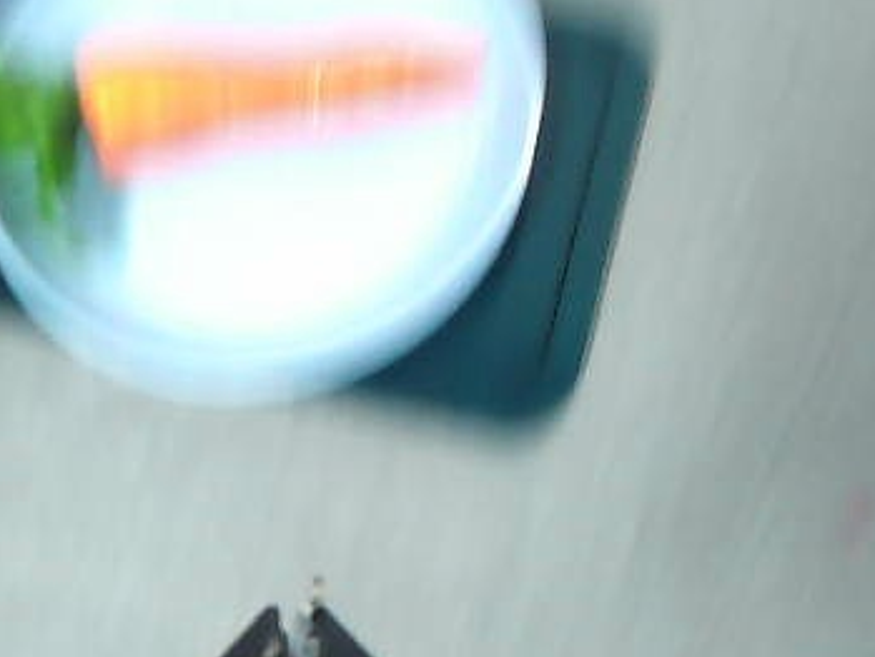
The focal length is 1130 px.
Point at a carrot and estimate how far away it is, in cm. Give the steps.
Location: (154, 101)
Edge pixels: (84, 112), (474, 77)
Apparent size = sqrt((474 - 84)^2 + (112 - 77)^2) = 392 px
Real size: about 13.5 cm
Depth = focal length * real size / apparent size = 1130 * 13.5 / 392 = 38.9 cm
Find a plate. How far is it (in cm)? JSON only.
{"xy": [254, 272], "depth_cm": 39.4}
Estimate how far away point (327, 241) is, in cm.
39.3
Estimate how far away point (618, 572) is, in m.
0.364
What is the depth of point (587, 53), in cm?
40.8
